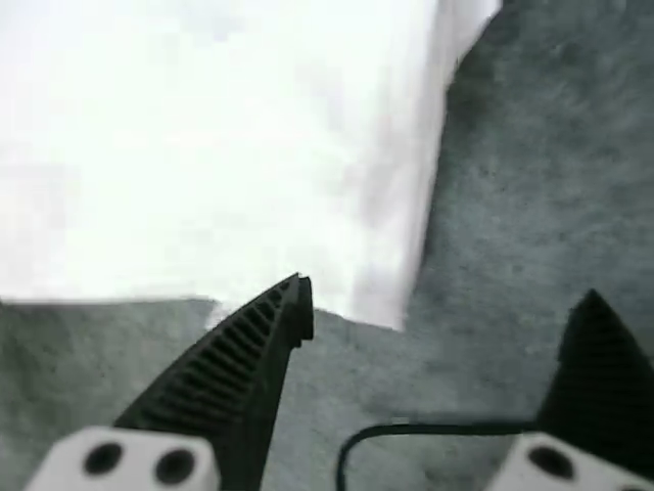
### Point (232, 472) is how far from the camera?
Roughly 8.0 centimetres.

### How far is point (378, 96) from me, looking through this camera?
Roughly 14.9 centimetres.

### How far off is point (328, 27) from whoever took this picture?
Roughly 14.5 centimetres.

